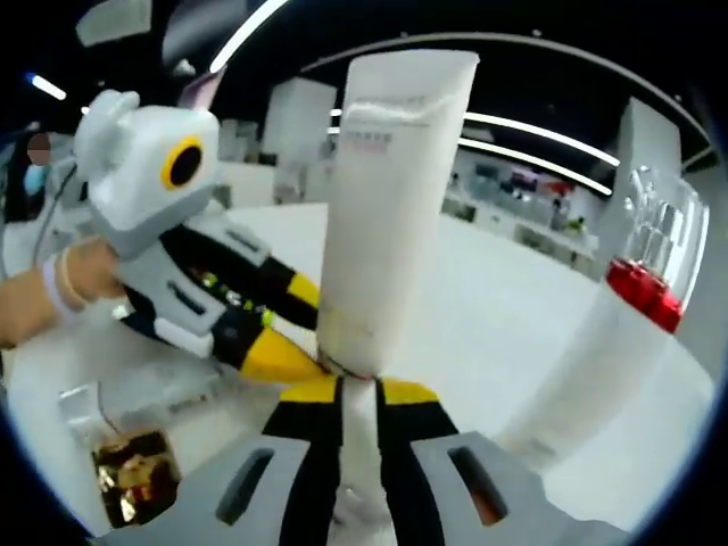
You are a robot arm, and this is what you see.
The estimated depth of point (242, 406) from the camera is 120 millimetres.
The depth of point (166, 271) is 96 millimetres.
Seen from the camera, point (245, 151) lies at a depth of 3992 millimetres.
